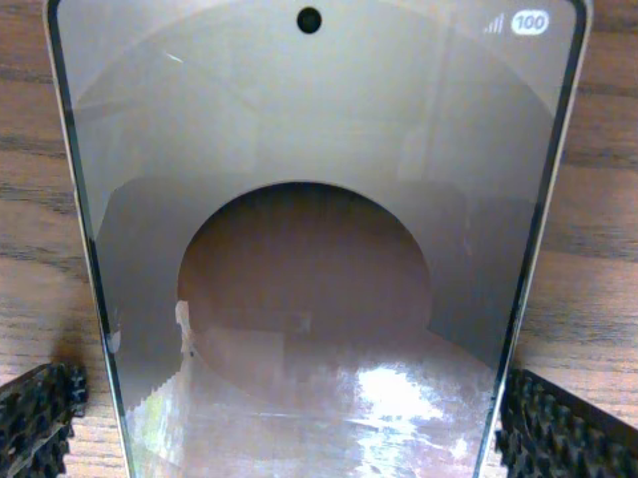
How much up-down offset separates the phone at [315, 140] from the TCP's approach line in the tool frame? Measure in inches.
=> Target offset 2.2 inches up.
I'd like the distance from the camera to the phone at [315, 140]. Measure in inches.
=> Roughly 2.7 inches.
